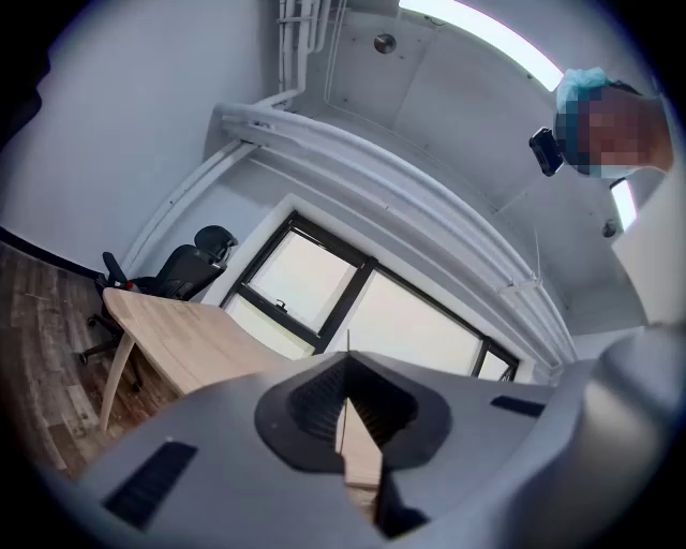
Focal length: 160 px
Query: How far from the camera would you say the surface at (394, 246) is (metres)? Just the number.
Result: 1.250
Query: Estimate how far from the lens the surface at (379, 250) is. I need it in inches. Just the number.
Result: 51.1
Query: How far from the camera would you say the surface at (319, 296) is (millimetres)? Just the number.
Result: 1395
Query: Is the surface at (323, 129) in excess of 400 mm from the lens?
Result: yes
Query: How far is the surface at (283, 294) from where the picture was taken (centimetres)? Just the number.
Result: 135.2
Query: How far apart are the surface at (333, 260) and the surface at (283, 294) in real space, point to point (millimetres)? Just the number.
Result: 547
